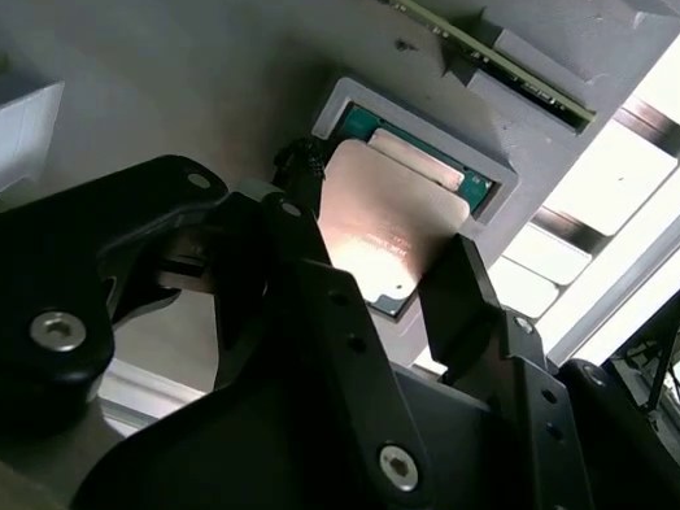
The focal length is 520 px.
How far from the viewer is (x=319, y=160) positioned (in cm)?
14.1

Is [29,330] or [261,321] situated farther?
[261,321]

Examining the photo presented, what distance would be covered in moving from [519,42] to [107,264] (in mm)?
98

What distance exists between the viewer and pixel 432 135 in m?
0.138

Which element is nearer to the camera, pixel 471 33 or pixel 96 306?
pixel 96 306

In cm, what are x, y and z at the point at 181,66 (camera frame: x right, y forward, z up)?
(-4.4, 14.1, 5.2)

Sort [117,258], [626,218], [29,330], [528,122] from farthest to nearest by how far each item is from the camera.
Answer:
[626,218]
[528,122]
[117,258]
[29,330]

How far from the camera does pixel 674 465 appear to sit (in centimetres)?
9.7

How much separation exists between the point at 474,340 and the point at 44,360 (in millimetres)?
98

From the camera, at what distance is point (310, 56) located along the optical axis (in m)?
0.139

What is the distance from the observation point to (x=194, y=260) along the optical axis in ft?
0.358

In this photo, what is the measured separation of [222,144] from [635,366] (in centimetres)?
135.2

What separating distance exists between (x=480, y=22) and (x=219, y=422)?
0.117m

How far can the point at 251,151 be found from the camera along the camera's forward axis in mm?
153

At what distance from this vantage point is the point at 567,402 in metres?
0.097

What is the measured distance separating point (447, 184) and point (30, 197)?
0.425 feet

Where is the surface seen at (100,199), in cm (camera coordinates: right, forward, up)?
(-4.3, 9.3, 1.0)

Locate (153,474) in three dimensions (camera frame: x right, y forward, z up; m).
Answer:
(-0.021, 0.058, -0.025)

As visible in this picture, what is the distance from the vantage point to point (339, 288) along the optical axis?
0.306 feet

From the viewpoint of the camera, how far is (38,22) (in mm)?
136

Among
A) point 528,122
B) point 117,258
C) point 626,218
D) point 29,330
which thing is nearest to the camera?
point 29,330

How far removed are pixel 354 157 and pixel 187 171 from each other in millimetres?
47
